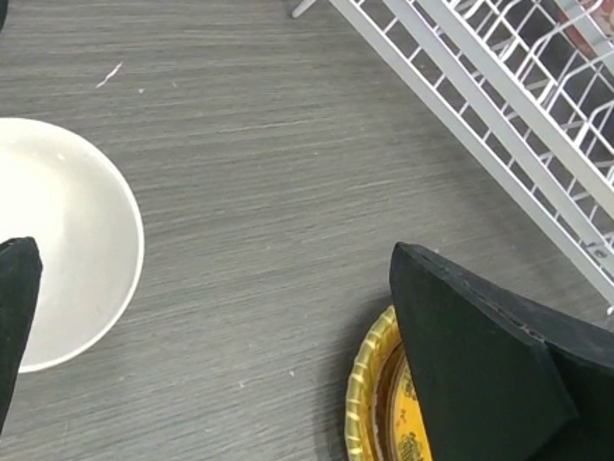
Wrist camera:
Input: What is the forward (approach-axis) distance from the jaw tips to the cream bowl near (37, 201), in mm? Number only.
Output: 119
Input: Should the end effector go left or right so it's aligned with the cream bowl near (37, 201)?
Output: left
